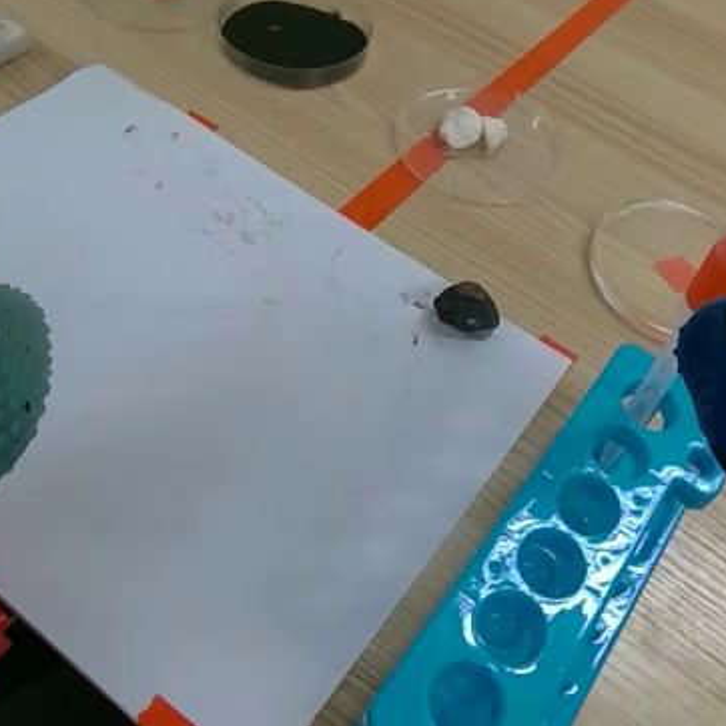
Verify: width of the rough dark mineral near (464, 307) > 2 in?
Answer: Nope.
